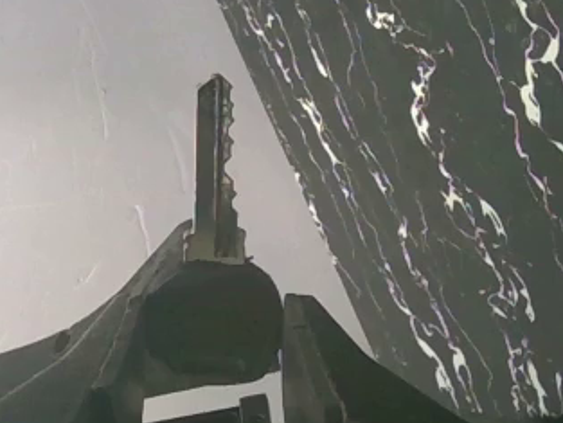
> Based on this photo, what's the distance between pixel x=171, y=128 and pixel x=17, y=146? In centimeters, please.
About 15.0cm.
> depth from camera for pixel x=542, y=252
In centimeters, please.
Around 43.3cm.
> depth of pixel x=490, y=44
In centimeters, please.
It's roughly 40.4cm from the lens.
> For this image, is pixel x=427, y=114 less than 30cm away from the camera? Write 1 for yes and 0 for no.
0
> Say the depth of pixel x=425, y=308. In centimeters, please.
59.2cm from the camera.
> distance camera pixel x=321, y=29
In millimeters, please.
I'd say 564mm.
